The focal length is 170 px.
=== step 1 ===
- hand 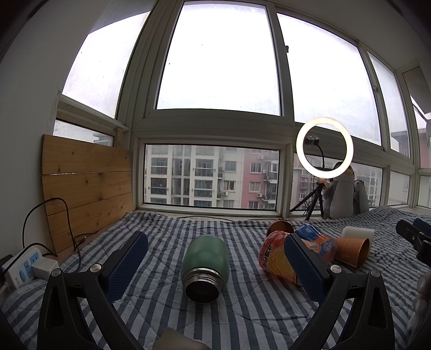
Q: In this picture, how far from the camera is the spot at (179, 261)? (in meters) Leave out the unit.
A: 0.305
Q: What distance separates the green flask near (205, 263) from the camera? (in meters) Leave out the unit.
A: 0.211
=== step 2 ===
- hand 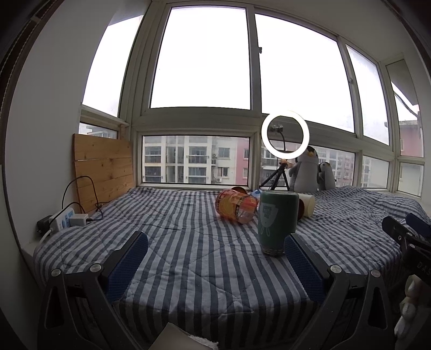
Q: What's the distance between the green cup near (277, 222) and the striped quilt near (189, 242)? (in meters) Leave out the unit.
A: 0.181
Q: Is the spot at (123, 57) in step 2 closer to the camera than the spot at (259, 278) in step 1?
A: nope
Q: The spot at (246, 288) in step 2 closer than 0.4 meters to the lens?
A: yep
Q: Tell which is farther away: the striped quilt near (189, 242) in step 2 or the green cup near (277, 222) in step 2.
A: striped quilt
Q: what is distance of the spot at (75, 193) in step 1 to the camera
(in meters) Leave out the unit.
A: 0.321
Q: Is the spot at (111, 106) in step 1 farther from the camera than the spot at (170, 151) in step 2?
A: nope
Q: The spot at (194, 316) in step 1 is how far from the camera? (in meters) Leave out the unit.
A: 0.164
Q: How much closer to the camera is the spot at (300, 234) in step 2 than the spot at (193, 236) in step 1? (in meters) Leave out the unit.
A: 0.088
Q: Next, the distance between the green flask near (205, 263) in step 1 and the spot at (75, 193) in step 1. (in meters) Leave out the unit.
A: 0.382
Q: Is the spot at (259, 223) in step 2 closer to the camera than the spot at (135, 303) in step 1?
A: nope
